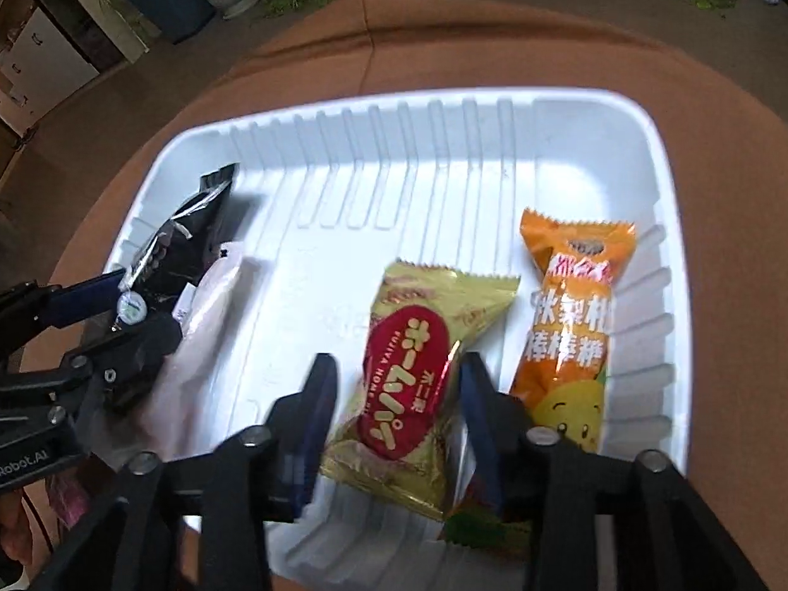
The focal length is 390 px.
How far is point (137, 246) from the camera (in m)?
0.198
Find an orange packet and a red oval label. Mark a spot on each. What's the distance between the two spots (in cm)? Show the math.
Orange packet: pixel (572, 306), depth ≈ 11.1 cm
Red oval label: pixel (420, 370), depth ≈ 11.6 cm
Offset across the image ≈ 5.1 cm
Depth offset = 11.6 - 11.1 = 0.5 cm
Total distance = √(offset across the image² + depth offset²) = √(5.1² + 0.5²) = 5.1 cm
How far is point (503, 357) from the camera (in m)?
0.133
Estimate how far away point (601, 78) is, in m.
0.179
